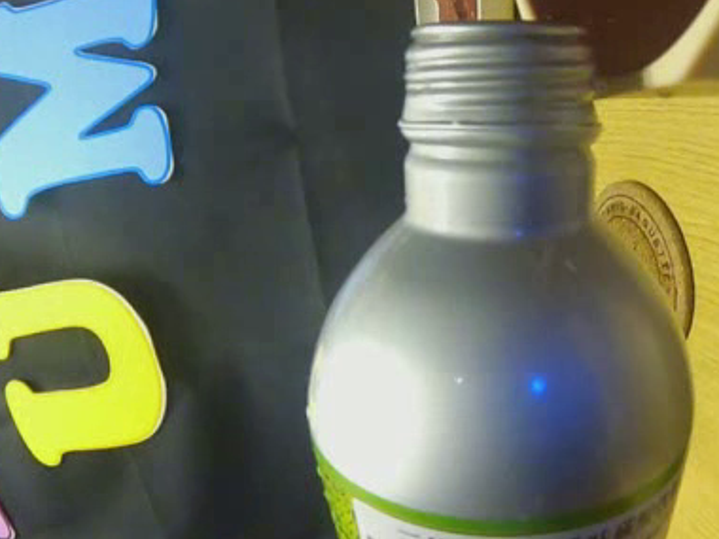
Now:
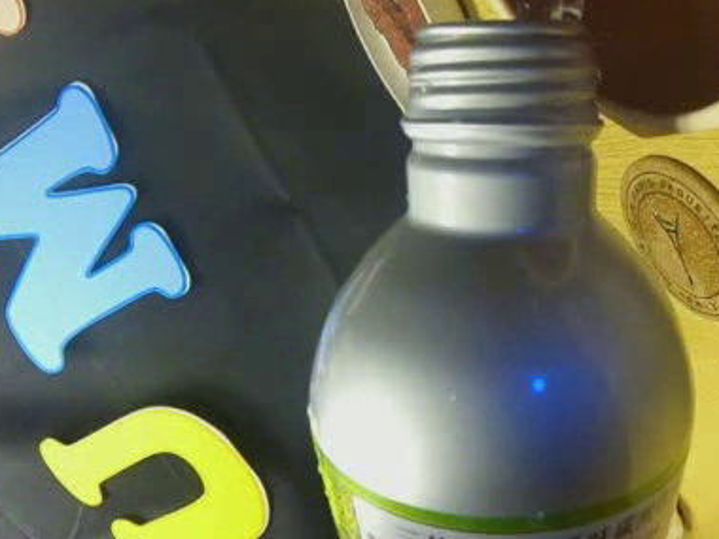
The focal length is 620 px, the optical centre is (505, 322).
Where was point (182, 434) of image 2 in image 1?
[107, 314]
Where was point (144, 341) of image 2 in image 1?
[109, 216]
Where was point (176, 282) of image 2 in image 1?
[159, 169]
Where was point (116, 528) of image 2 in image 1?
[10, 389]
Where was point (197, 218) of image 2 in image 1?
[201, 116]
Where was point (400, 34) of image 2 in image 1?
[452, 4]
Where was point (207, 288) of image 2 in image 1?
[185, 184]
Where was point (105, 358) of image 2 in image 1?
[65, 220]
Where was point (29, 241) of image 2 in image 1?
[40, 89]
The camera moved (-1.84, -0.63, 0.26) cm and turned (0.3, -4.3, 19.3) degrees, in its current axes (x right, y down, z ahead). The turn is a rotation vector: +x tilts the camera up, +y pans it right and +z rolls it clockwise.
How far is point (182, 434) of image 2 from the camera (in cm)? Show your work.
In image 1: (107, 314)
Lens distortion: too large to triangulate
Depth ≈ 73.4 cm
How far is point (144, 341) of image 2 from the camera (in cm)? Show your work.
In image 1: (109, 216)
Lens distortion: too large to triangulate
Depth ≈ 70.2 cm
